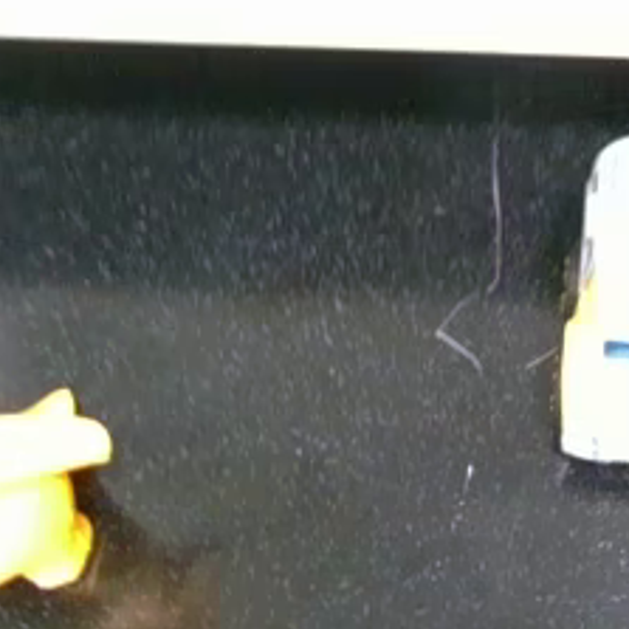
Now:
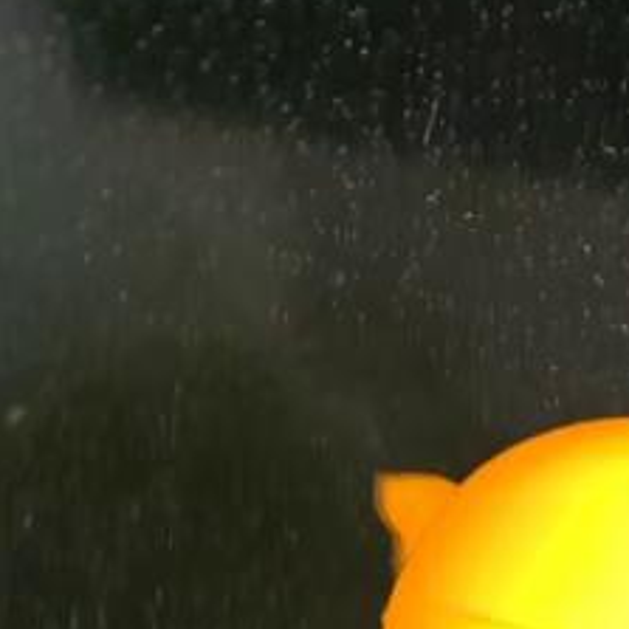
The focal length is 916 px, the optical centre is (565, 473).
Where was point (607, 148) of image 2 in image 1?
[39, 251]
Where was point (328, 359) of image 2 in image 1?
out of view
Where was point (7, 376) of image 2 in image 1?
out of view
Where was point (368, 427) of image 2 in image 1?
out of view
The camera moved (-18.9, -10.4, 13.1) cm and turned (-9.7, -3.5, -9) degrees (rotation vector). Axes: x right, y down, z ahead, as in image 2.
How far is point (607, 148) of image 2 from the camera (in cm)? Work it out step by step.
In image 1: (39, 251)
Lens distortion: small
Corrected for the turn = (39, 251) rotated by (9.7, 3.5, 9) degrees = (134, 9)
Disparity in x = 134 − 607 = -473 px
Pixels from centre = 134 − 565 = -431 px
Depth = (focal length × move right − pixels from centre × move ahead) ÷ disparity = (916 × (-18.9) − (-431) × 13.1) ÷ (-473) = (-17312.4 − (-5646.1)) ÷ (-473) = -11666.3 ÷ (-473) = 24.7 cm
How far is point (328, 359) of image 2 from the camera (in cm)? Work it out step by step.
In image 1: out of view, so can't triangulate
Depth by eye ≈ 22.4 cm
